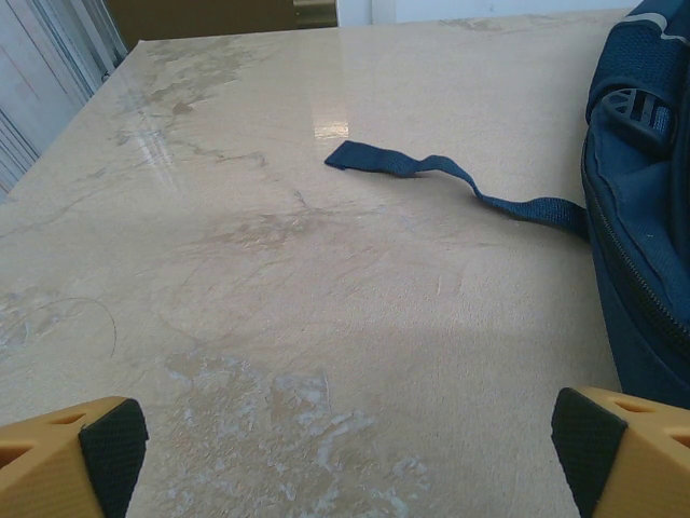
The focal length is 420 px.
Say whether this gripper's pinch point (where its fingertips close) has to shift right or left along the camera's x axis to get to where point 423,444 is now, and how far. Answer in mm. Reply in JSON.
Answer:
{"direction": "right", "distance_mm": 29}

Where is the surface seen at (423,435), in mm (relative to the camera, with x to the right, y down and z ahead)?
(30, 65, 153)

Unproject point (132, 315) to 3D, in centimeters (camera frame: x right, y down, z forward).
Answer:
(-10.0, 2.9, 20.1)

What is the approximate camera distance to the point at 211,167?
0.889 feet

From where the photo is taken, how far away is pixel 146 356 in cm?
18.6

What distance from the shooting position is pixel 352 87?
31.7cm

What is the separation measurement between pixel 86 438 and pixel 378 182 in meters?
0.197

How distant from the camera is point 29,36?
0.344 meters

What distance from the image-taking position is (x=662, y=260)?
14.1 centimetres

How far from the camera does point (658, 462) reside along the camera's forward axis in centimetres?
6.4

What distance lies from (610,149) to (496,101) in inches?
4.28

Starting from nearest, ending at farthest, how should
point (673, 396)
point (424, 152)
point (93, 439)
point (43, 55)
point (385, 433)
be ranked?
point (93, 439) < point (673, 396) < point (385, 433) < point (424, 152) < point (43, 55)

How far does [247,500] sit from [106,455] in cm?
8.0

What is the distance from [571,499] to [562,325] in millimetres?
66

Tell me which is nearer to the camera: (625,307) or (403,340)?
(625,307)

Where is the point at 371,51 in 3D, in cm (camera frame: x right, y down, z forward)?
(2.6, -17.3, 35.3)

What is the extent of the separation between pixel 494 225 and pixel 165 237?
6.97 inches

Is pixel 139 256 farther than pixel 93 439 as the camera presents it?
Yes

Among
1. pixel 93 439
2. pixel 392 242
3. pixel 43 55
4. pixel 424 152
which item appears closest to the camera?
pixel 93 439

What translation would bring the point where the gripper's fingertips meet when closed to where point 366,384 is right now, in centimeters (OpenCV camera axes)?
(0.9, 1.7, 7.4)

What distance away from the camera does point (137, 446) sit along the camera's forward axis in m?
0.093

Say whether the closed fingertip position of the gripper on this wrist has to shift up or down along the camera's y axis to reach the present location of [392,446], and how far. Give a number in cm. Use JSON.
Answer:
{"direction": "down", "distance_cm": 3.4}

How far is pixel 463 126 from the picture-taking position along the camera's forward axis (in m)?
0.270

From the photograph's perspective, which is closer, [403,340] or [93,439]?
[93,439]

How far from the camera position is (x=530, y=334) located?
17.4cm

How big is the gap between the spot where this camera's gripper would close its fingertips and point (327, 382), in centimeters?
7.8

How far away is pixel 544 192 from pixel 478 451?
14.3 centimetres
